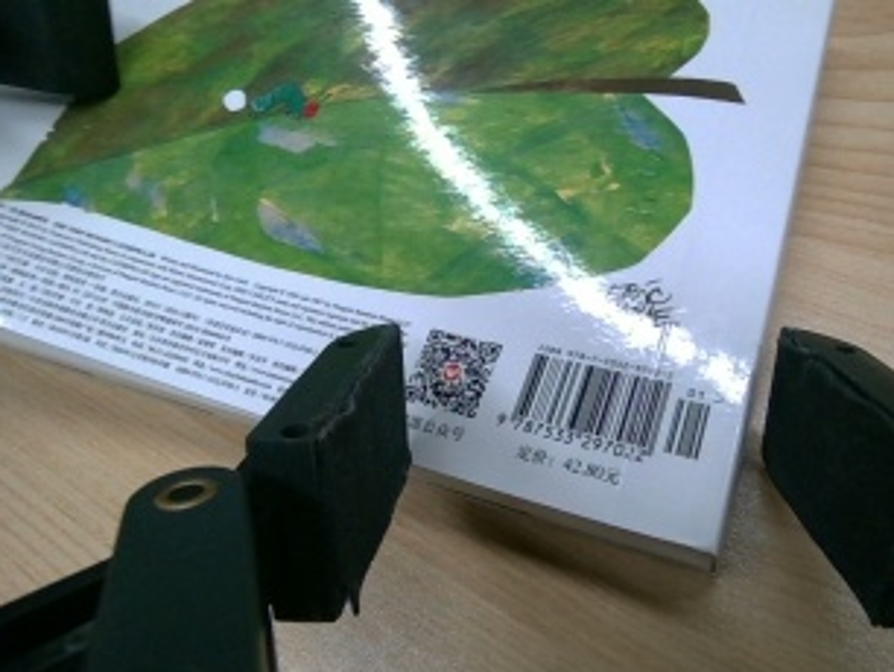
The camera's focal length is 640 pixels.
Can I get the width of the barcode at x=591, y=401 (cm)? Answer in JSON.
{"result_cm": 1.0}
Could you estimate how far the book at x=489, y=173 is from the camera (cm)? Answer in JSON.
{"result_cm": 11.8}
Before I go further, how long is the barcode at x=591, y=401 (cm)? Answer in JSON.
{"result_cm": 2.1}
